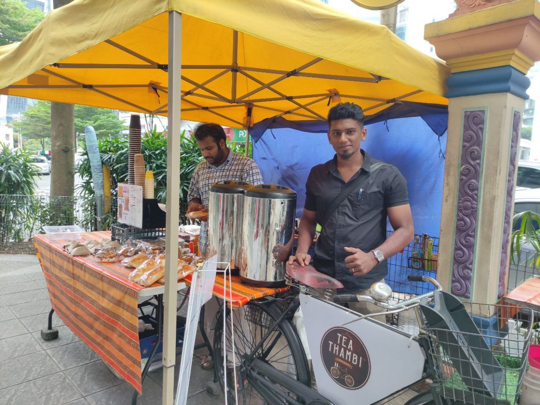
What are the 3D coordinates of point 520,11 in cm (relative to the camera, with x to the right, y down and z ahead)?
(161, -123, 235)

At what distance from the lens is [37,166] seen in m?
8.60

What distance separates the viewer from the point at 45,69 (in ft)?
10.9

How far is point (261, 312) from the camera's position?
250 cm

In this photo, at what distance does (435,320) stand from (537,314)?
2.26ft

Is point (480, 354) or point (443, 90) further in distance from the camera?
point (443, 90)

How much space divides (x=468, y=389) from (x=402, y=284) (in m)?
2.39

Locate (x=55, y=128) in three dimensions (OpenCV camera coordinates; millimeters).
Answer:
(-4363, -1510, 7410)

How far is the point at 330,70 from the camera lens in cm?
336

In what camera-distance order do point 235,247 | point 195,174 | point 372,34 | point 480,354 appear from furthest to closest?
point 195,174, point 235,247, point 372,34, point 480,354

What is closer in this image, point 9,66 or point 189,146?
point 9,66

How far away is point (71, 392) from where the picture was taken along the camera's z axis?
2.89m

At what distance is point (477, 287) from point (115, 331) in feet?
8.54

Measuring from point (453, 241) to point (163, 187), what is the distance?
5562mm

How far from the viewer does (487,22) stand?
2482 millimetres

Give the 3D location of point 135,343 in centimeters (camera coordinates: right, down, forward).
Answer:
(-86, 90, 233)

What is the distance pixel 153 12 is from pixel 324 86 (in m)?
2.57

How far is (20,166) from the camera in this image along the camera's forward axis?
328 inches

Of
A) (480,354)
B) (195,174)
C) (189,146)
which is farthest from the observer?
(189,146)

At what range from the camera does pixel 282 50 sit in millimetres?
3326

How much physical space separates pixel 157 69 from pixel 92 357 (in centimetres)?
294

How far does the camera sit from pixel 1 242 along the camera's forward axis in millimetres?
7664

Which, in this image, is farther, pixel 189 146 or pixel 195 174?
pixel 189 146
